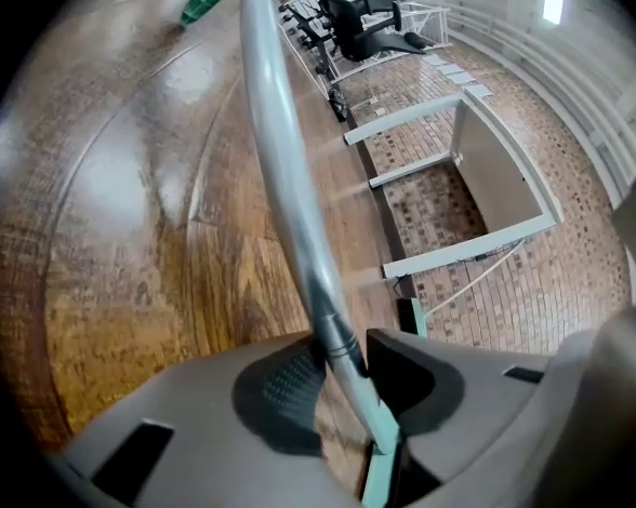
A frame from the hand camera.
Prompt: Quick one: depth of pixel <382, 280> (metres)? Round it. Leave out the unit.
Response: 0.50

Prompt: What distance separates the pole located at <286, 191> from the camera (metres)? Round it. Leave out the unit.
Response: 0.07

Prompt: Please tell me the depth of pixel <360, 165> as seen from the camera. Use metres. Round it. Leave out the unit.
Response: 1.01

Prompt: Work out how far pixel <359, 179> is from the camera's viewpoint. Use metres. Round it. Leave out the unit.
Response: 0.73

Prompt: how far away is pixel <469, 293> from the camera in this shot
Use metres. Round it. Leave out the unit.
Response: 0.76

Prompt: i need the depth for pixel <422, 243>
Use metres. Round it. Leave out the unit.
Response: 0.96

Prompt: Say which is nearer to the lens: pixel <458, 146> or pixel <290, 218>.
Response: pixel <290, 218>

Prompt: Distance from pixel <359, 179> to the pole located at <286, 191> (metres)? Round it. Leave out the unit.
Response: 0.77

